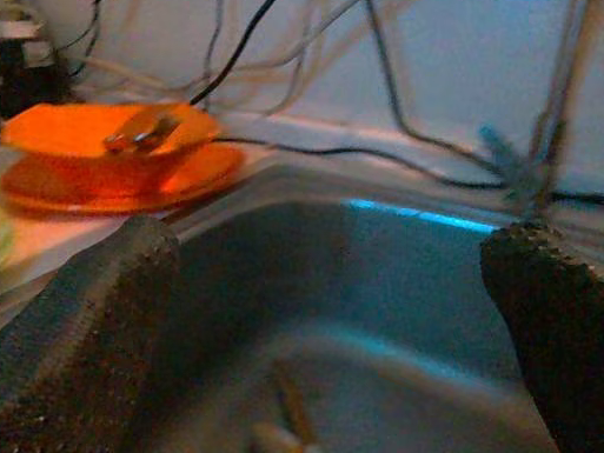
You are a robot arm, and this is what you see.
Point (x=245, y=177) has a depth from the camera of 0.50 m.
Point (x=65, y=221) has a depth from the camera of 0.39 m.
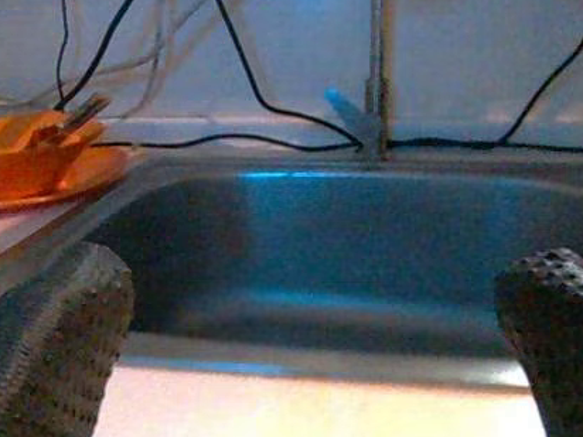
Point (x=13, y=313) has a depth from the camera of 0.07 m.
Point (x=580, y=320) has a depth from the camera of 0.08 m.
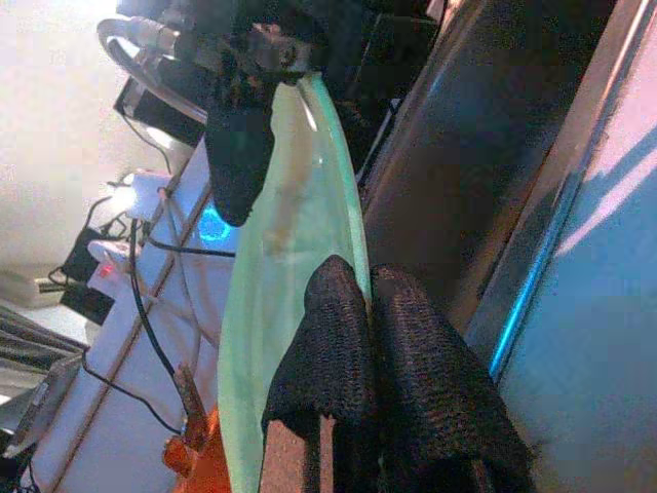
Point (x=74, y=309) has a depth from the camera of 0.62 m.
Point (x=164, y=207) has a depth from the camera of 0.55 m.
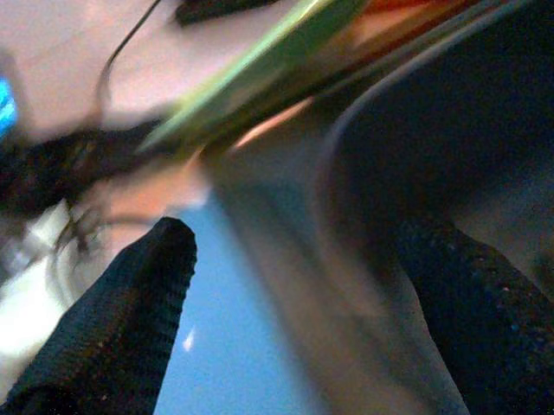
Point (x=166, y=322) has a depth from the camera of 0.08 m.
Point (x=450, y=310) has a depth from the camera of 0.07 m.
